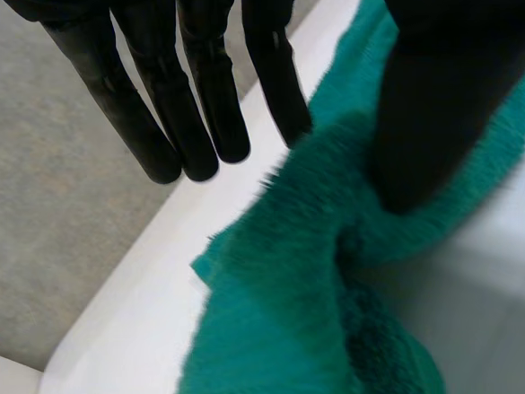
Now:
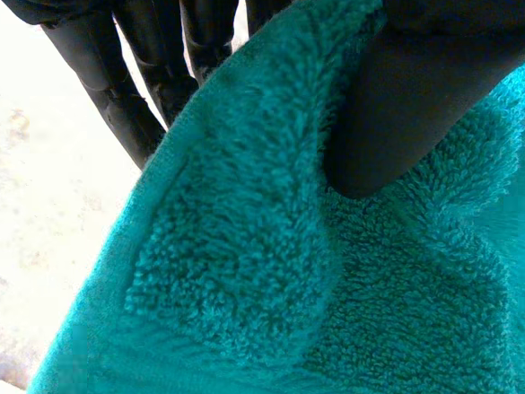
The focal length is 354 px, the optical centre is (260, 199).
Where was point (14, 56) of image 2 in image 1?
out of view
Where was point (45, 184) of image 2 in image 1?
out of view
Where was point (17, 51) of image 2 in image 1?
out of view
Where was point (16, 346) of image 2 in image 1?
out of view
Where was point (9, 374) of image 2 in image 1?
out of view
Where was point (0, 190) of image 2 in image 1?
out of view
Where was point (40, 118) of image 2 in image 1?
out of view
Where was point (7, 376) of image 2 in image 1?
out of view
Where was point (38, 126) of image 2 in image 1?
out of view
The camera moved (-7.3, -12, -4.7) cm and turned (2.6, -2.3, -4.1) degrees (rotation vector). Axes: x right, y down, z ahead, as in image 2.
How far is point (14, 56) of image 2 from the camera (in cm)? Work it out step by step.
Match in image 1: out of view, so can't triangulate
Depth by eye ~ 49.6 cm
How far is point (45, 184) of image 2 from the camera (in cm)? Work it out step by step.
Match in image 1: out of view, so can't triangulate
Depth by eye ~ 52.9 cm
